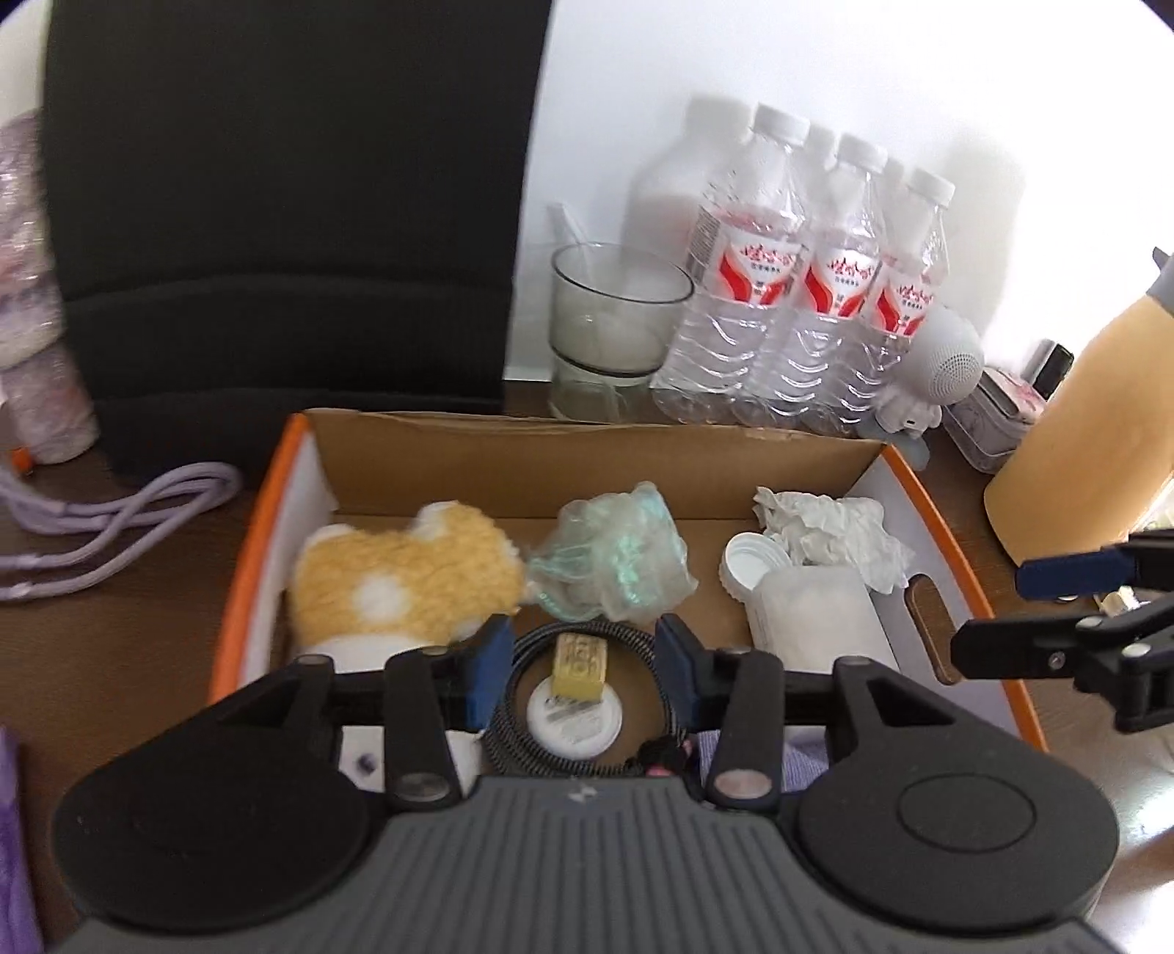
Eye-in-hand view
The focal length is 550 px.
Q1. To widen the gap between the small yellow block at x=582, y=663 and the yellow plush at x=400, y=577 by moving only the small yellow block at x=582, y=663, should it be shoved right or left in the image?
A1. right

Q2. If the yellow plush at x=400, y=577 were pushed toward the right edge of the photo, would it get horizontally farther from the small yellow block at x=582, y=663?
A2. no

